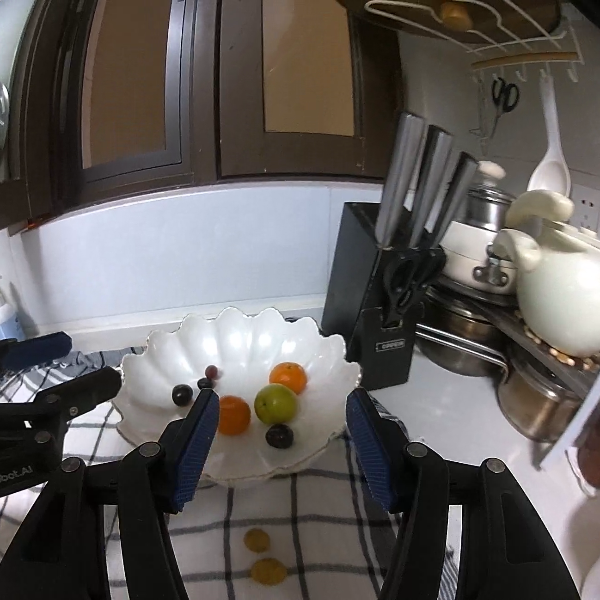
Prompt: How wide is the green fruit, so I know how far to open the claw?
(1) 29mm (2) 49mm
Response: 2

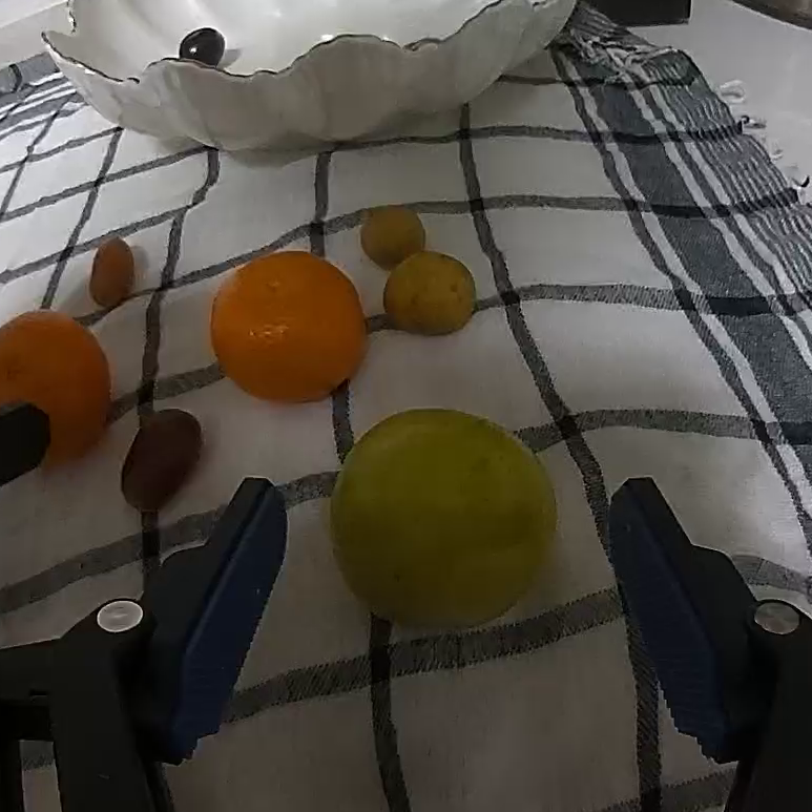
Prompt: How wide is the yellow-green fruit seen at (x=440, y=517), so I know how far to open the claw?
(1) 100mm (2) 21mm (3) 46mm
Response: 3

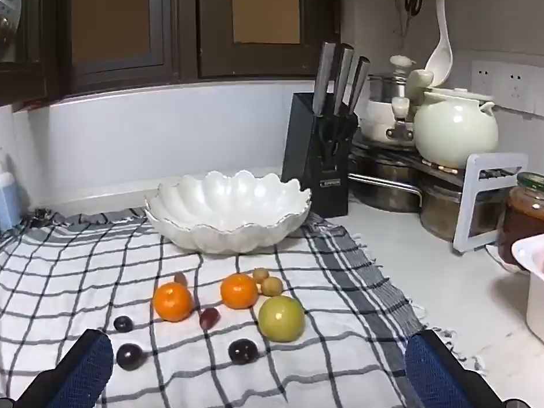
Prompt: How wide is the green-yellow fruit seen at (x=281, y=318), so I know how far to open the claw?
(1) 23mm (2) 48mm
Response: 2

